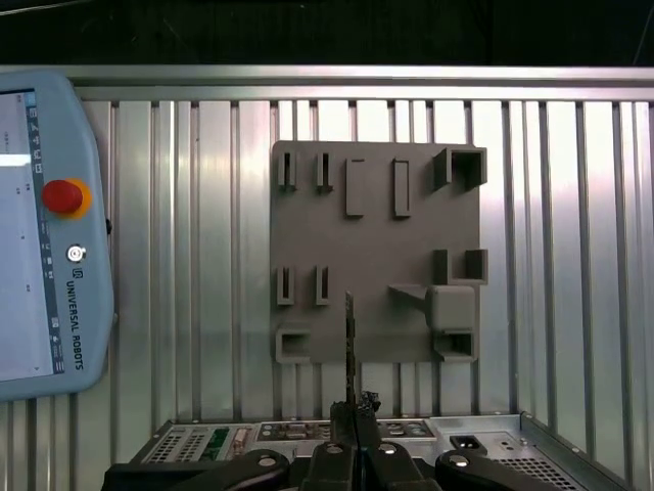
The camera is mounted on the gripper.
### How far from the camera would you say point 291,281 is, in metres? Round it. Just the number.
0.37

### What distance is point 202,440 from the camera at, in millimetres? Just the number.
345

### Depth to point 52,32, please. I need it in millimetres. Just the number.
1180

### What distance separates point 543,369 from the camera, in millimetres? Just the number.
409

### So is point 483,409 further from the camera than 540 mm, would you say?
No.

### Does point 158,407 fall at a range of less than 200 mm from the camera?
No.

